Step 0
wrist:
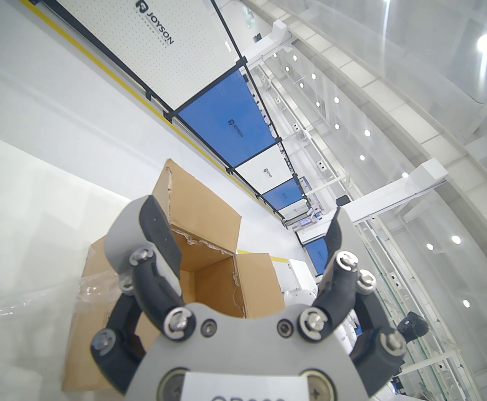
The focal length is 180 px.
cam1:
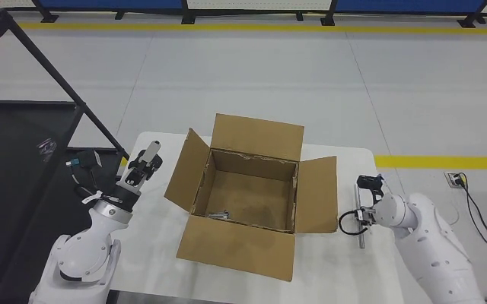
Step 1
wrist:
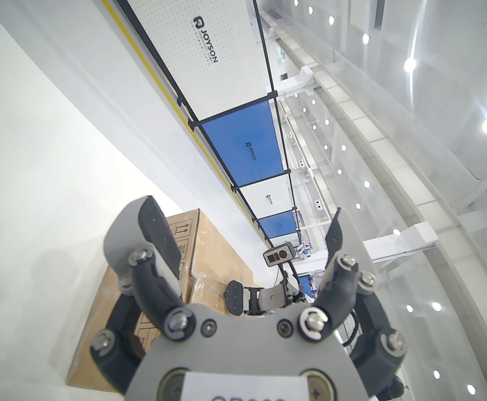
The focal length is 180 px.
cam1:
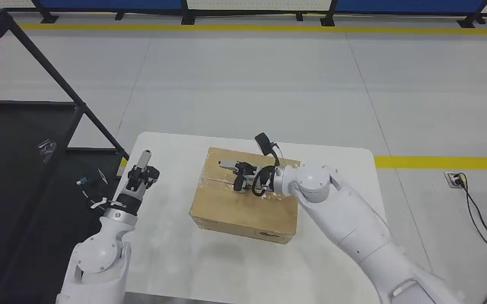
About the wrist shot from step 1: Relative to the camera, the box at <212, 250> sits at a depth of 0.32 m.
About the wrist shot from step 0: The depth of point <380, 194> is 6.63 m.
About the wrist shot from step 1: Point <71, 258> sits 0.24 m from the camera.
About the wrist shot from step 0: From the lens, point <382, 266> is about 7.98 m away.
